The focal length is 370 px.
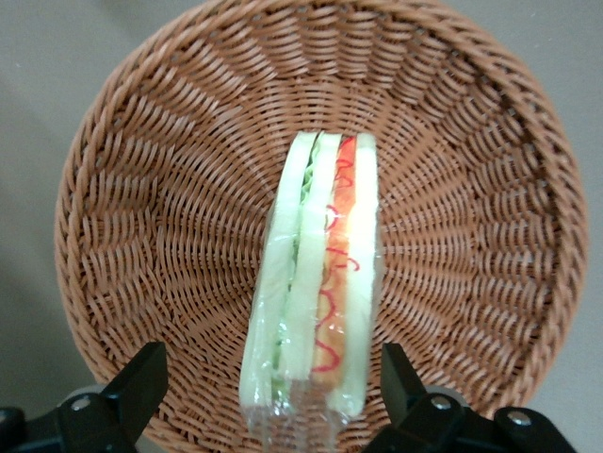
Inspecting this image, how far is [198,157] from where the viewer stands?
23.6cm

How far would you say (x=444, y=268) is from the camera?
0.785ft

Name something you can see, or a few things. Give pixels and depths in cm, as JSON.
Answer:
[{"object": "sandwich", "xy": [316, 274], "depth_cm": 15.7}]

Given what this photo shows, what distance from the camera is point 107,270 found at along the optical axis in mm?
224

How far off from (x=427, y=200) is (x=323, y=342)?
5.11 inches

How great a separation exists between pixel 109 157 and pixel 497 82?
213 millimetres

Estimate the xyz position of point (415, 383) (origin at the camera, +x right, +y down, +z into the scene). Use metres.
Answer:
(0.035, 0.048, 0.116)

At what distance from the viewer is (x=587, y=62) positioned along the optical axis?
236mm

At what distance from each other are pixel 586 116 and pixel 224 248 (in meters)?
0.255

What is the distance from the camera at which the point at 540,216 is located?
20.4 centimetres

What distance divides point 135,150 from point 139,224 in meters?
0.049

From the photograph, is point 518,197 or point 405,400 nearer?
point 405,400

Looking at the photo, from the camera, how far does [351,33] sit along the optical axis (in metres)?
0.200

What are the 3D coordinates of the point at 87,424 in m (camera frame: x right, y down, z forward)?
(-0.057, 0.050, 0.095)

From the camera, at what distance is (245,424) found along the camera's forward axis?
0.788ft

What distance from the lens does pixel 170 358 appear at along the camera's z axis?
0.242 meters

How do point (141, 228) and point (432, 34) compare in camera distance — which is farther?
point (141, 228)

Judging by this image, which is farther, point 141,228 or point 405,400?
point 141,228
